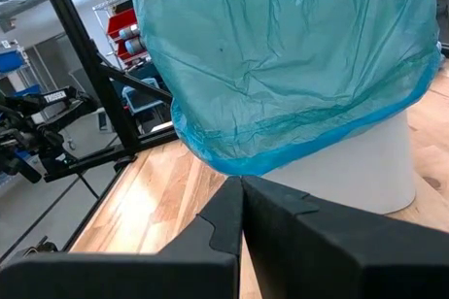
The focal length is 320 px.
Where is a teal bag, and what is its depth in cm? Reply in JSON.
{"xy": [292, 39], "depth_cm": 24.5}
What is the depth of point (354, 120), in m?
0.256
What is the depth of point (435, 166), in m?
0.356
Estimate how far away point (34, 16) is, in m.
4.565
